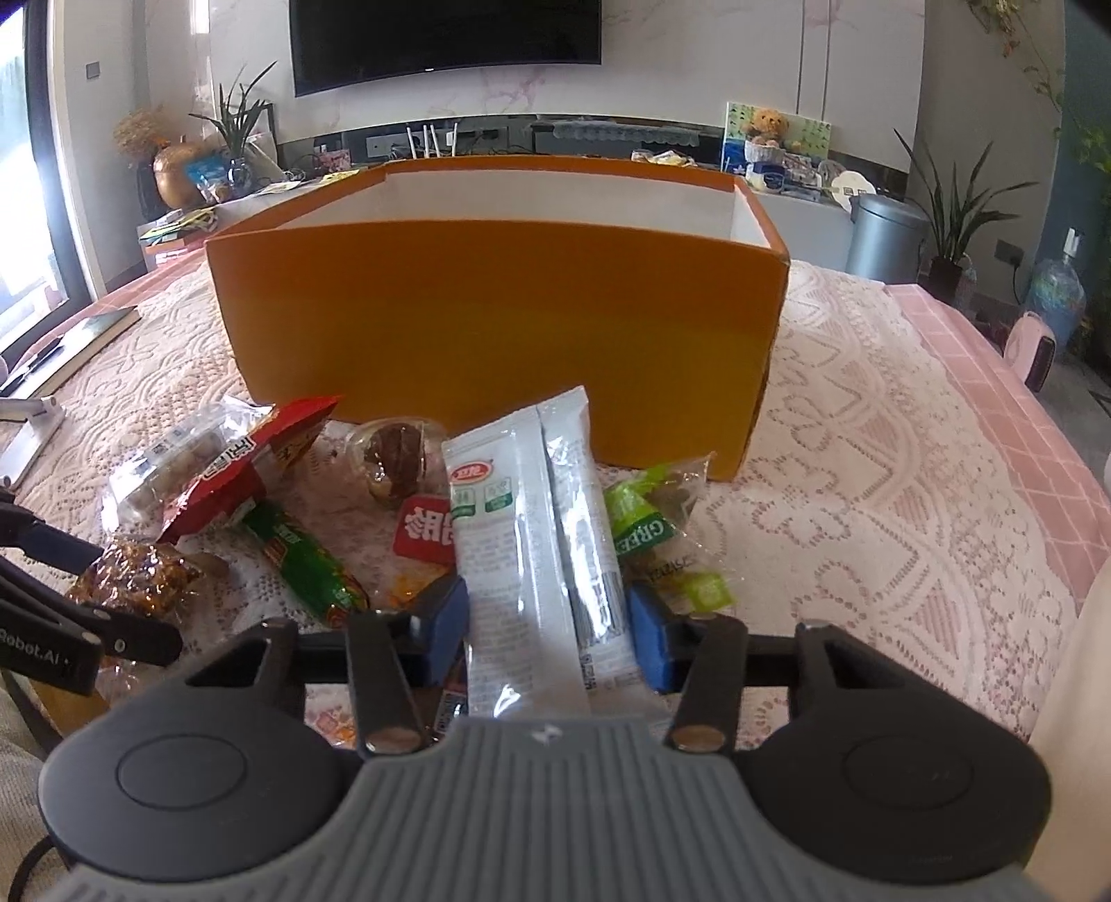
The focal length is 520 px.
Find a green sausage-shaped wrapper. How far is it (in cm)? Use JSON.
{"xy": [306, 569], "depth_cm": 17.8}
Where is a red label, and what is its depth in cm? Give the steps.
Pixel: (424, 531)
Opposite edges: (422, 561), (435, 495)
Apparent size = √((435 - 422)² + (561 - 495)²) = 67 px
Actual size ≈ 2.9 cm
Depth = focal length · actual size / apparent size = 520 · 2.9 / 67 = 22.5 cm
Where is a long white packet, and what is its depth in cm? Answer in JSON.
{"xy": [535, 549], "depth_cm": 13.4}
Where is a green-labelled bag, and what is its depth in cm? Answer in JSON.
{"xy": [660, 535], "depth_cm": 13.8}
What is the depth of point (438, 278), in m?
0.208
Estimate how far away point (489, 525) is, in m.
0.143
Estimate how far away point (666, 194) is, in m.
0.342
